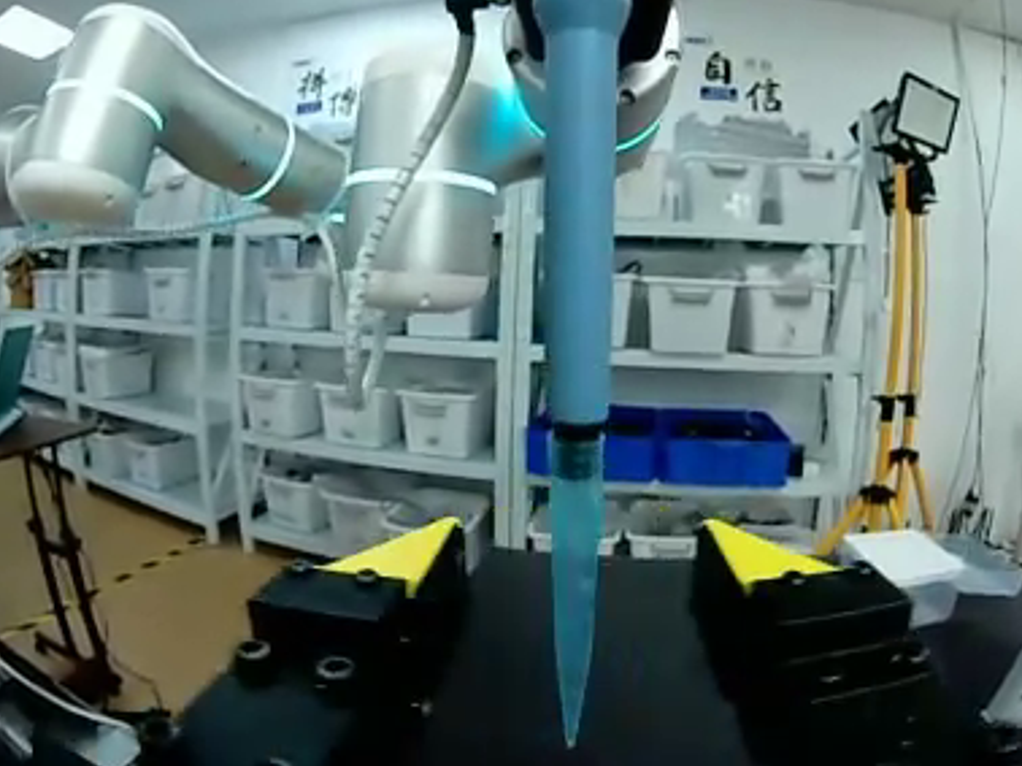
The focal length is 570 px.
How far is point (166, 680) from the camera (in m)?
1.03
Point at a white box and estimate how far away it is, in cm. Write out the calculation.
Position in the image: (690, 309)
Endpoints: (650, 315), (731, 315)
Apparent size = 731 - 650 = 81 px
Real size ≈ 25.0 cm
Distance = focal length · real size / apparent size = 570 · 25.0 / 81 = 175.9 cm
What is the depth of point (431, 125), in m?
0.29
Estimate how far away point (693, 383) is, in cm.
231.8
